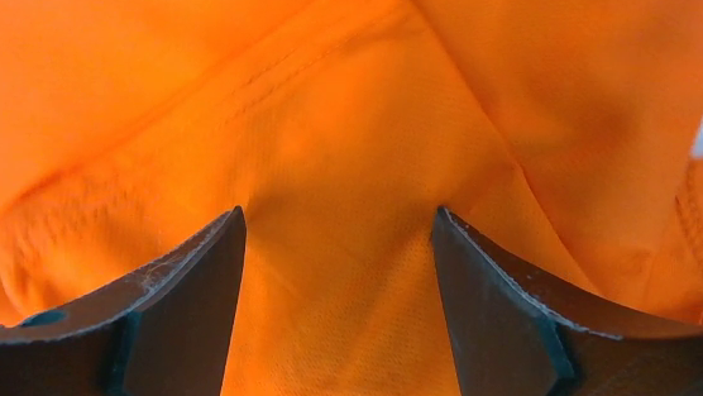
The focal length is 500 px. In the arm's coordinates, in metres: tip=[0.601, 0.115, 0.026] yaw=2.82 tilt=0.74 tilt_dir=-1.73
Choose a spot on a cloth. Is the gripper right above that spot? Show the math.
Cloth: at (491, 33)
Where the gripper would land: (338, 221)
Gap right in the picture ≈ 0.045 m
Gap up in the picture ≈ 0.055 m
Picture right, in the arm's axes = (cos(yaw), sin(yaw)) = (cos(2.82), sin(2.82)) = (-0.949, 0.316)
Picture up, in the arm's axes = (-sin(yaw), cos(yaw)) = (-0.316, -0.949)
Move = gap right × picture right + gap up × picture up = 0.045 × (-0.949, 0.316) + 0.055 × (-0.316, -0.949) = (-0.060, -0.038) m
New position = tip + move = (0.601, 0.115) + (-0.060, -0.038) = (0.541, 0.077) m
Length of the move = √((-0.060)² + (-0.038)²) = 0.071 m
Lined up (within 0.02 m)? 0.071 ≥ 0.02, so no
